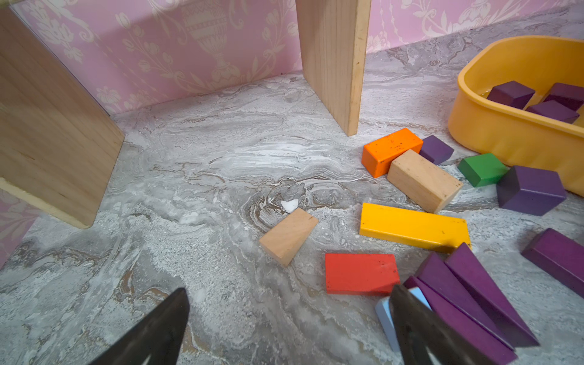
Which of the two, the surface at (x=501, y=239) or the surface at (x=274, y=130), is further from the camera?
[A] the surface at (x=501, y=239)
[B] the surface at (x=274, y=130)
B
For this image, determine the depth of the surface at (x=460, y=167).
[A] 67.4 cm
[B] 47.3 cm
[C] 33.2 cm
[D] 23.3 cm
D
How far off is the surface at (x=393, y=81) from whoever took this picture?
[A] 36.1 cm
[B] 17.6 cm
A
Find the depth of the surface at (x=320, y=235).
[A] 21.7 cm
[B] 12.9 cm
A
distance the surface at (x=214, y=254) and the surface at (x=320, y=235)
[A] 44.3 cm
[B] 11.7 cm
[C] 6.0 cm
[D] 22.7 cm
B
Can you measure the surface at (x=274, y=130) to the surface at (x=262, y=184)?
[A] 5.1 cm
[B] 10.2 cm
B
